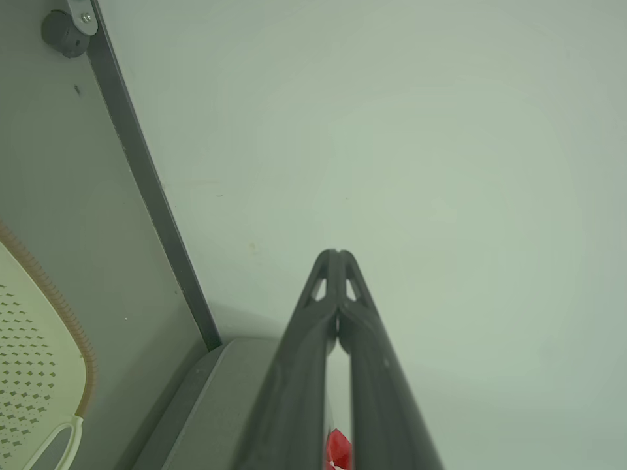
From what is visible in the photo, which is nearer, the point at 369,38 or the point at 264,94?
the point at 369,38

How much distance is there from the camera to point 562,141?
51.3 centimetres

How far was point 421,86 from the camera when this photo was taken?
0.527 metres

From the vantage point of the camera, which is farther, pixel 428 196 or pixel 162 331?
pixel 162 331

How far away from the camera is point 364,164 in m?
0.602

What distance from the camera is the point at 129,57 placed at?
590 millimetres

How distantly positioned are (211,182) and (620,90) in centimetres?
73.5

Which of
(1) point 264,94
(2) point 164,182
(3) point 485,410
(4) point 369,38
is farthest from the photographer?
(3) point 485,410

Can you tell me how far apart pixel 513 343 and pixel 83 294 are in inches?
35.45

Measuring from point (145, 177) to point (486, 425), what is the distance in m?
1.097

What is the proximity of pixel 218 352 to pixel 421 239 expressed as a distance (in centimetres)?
55.7

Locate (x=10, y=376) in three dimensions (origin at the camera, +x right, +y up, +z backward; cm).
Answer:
(-36.6, -17.1, -37.7)

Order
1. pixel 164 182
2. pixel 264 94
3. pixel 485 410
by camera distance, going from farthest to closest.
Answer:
pixel 485 410 → pixel 164 182 → pixel 264 94

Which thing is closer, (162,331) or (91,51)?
(91,51)

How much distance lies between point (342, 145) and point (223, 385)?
566mm

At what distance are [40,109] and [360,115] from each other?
0.512 meters

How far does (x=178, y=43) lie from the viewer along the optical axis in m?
0.565

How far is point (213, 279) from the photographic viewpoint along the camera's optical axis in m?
0.793

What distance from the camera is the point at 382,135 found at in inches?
22.55

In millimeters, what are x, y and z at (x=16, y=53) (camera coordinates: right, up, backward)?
(-435, 268, -473)

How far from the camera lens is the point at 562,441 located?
0.826 meters

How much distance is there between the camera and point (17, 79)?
0.474 metres

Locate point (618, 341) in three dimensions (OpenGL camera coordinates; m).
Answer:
(0.689, -0.240, -0.641)
